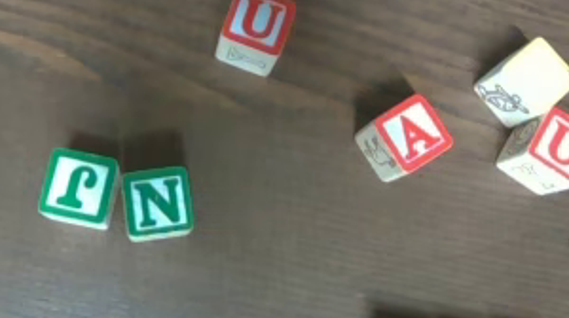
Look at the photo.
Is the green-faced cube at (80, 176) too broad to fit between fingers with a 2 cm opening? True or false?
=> True.
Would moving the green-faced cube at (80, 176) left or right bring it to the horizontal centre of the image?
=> Right.
